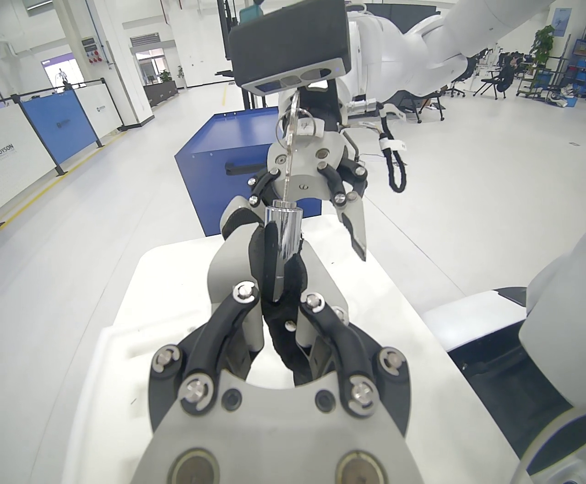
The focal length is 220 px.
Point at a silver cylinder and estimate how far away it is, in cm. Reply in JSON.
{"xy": [284, 214], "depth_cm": 12.0}
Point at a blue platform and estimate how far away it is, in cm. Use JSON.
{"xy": [230, 146], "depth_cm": 61.6}
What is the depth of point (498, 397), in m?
0.505
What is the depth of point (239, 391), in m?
0.061
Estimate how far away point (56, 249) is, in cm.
171.0
